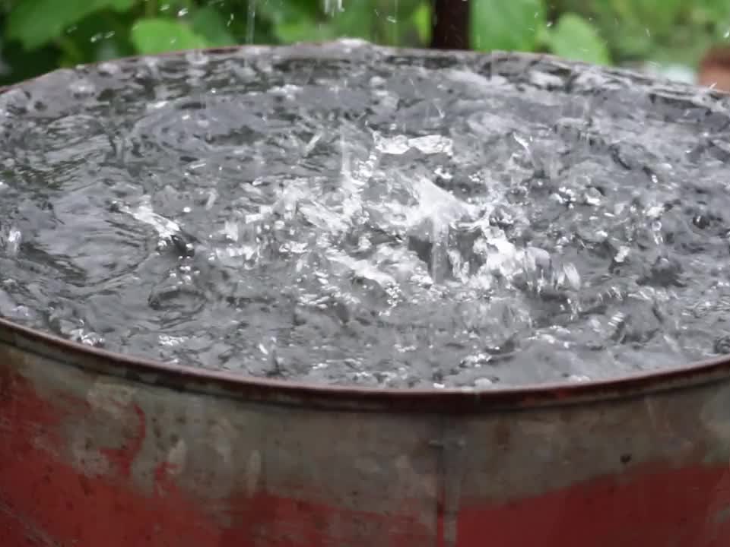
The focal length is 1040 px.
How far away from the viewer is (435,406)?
970 millimetres

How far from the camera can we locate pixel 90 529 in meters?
1.13

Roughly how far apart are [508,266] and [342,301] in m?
0.26

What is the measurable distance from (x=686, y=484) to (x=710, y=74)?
4756 mm

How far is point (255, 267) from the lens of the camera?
4.87 feet

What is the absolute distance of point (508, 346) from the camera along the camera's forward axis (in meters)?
1.27

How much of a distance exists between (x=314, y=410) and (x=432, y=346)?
313mm

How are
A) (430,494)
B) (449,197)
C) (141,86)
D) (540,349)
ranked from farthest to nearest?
1. (141,86)
2. (449,197)
3. (540,349)
4. (430,494)

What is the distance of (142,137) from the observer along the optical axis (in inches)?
76.3

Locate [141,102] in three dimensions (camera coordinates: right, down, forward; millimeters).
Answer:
(-454, -346, 2128)

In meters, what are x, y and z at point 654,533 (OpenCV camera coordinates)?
(0.30, 0.27, 1.07)

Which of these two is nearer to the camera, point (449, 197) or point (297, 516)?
point (297, 516)

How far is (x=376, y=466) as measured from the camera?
1004 millimetres

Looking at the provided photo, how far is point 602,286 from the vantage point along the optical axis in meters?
1.42

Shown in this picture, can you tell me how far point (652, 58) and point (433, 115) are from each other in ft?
12.3

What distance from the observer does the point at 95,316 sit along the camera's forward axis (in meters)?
1.30

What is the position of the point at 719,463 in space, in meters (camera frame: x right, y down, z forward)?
(0.37, 0.20, 1.08)

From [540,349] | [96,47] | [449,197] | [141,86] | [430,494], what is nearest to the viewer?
[430,494]

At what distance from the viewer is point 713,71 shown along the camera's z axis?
5.44 meters

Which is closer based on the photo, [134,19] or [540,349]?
[540,349]

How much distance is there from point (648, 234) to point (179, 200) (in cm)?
74

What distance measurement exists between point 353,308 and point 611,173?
68cm

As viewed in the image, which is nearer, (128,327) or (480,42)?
(128,327)
